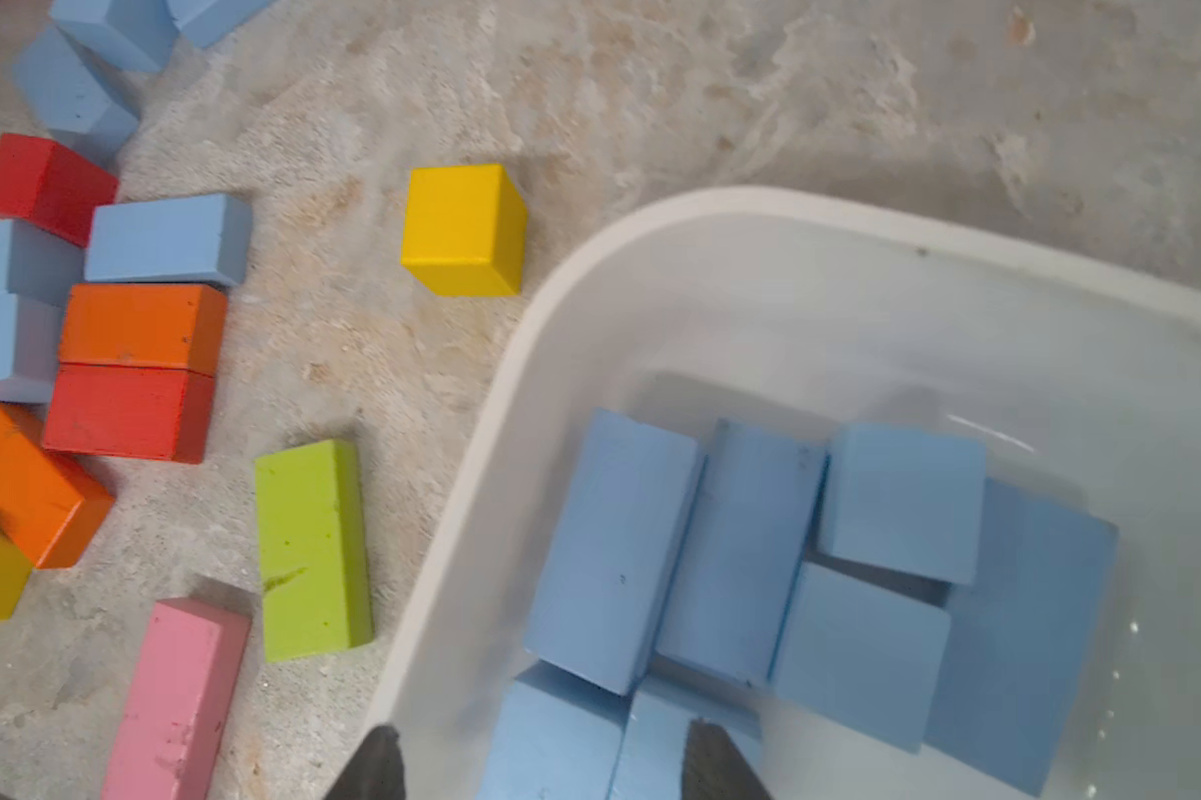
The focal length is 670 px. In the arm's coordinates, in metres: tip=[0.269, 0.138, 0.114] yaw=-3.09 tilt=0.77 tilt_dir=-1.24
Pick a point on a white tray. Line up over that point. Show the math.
White tray: at (647, 232)
Where the gripper would land: (625, 680)
Gap right in the picture ≈ 0.013 m
Gap up in the picture ≈ 0.090 m
Picture right, in the arm's axes = (cos(yaw), sin(yaw)) = (cos(-3.09), sin(-3.09)) = (-0.999, -0.052)
Picture up, in the arm's axes = (-sin(yaw), cos(yaw)) = (0.052, -0.999)
Move = gap right * picture right + gap up * picture up = 0.013 * (-0.999, -0.052) + 0.090 * (0.052, -0.999) = (-0.008, -0.091) m
Target = tip + move = (0.269, 0.138) + (-0.008, -0.091) = (0.261, 0.047) m
Distance to move = sqrt((-0.008)^2 + (-0.091)^2) = 0.091 m
Lined up before the move (within 0.02 m)? 0.091 >= 0.02, so no
